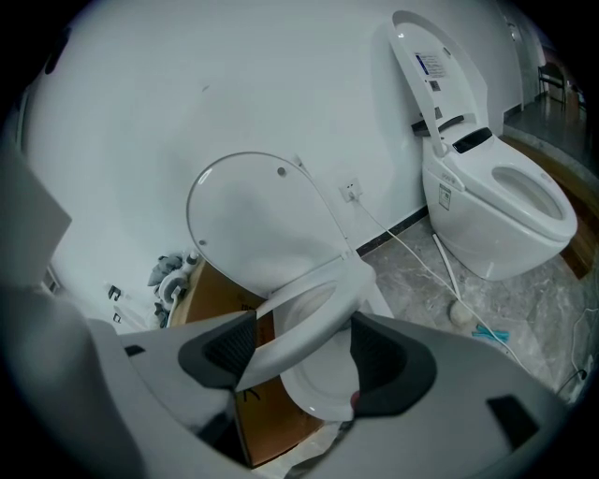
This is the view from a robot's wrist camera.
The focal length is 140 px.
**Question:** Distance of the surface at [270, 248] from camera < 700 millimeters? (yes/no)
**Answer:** yes

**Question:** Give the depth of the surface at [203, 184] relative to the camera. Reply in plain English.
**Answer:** Roughly 252 millimeters.

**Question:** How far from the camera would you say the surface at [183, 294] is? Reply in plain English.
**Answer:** About 444 millimeters.

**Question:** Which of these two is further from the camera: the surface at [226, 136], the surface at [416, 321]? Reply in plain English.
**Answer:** The surface at [416, 321] is further away.

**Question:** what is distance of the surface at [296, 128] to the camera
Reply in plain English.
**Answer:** It's about 380 millimeters away.

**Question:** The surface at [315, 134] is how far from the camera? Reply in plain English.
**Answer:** 400 millimeters, roughly.

